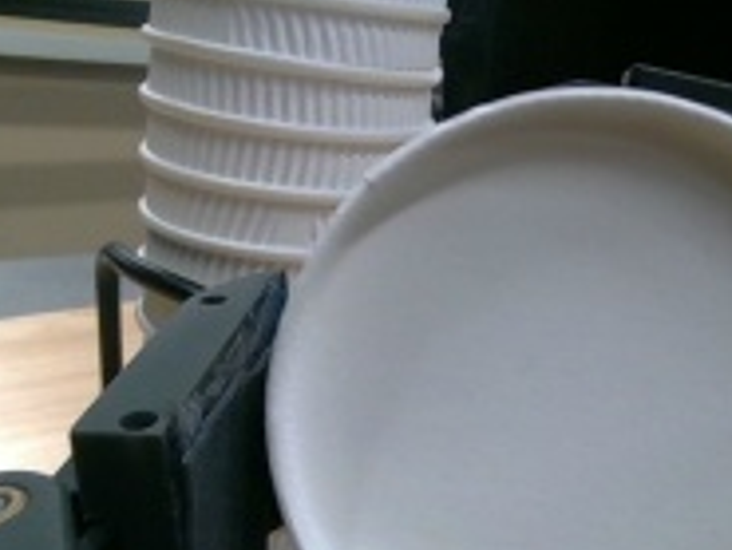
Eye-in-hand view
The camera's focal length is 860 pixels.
The distance from the camera to pixel x=136, y=472 is 74 mm.
The distance from the camera to pixel x=112, y=124 is 1631 mm.
The distance from the camera to pixel x=520, y=366 is 86 mm.
The distance from the camera to pixel x=492, y=464 is 85 mm.
The distance from the camera to pixel x=124, y=49 is 1600 mm.
The distance from the camera to pixel x=104, y=334 is 264 mm.
From the lens, pixel x=25, y=409 is about 415 mm away.
Pixel x=492, y=464 and pixel x=520, y=366 sit about 10 mm from each other.
